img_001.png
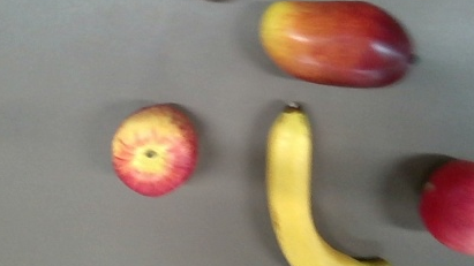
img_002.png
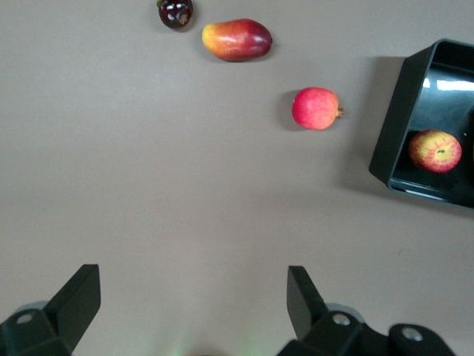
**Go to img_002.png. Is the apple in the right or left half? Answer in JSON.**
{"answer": "right"}

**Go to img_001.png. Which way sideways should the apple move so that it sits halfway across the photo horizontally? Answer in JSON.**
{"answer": "right"}

